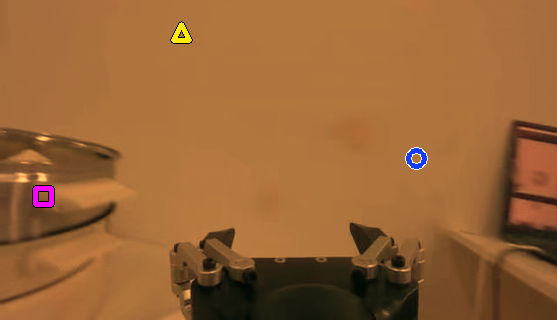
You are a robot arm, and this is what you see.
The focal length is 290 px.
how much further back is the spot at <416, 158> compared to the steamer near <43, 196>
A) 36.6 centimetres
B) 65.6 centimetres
A) 36.6 centimetres
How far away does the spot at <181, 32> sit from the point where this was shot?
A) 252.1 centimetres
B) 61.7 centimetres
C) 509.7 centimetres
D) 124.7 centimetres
B) 61.7 centimetres
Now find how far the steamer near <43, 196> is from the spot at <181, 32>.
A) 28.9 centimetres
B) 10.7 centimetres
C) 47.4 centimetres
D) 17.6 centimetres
C) 47.4 centimetres
